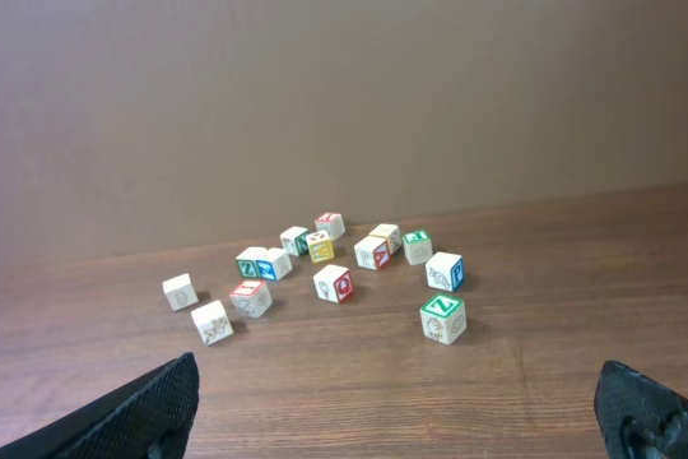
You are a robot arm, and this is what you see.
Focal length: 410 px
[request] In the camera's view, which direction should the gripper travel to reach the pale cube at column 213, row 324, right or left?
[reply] left
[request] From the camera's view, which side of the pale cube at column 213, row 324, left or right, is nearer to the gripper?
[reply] right
